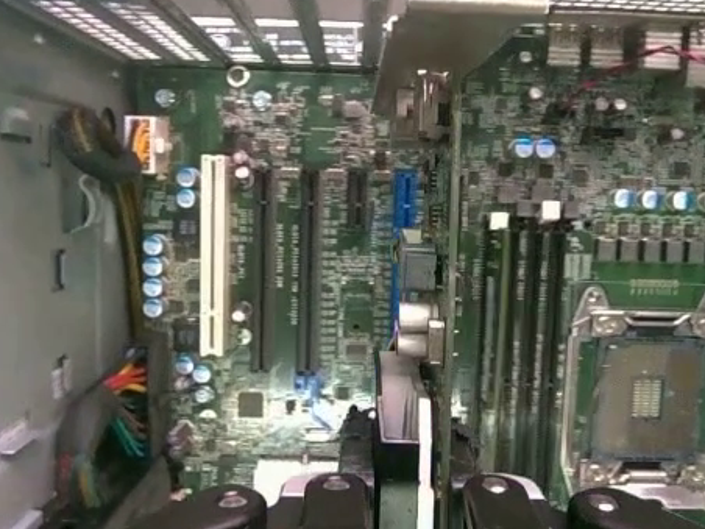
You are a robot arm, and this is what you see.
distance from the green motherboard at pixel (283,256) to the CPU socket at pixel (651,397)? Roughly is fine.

about 181 millimeters

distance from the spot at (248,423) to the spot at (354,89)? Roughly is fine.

about 157 millimeters

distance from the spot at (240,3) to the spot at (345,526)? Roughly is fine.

about 143 millimeters

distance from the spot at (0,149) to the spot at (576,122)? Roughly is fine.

about 221 millimeters

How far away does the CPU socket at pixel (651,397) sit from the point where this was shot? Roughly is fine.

about 279 millimeters

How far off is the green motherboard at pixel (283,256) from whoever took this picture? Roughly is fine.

about 274 millimeters

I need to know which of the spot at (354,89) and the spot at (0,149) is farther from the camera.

the spot at (354,89)

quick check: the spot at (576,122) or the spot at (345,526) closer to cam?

the spot at (345,526)

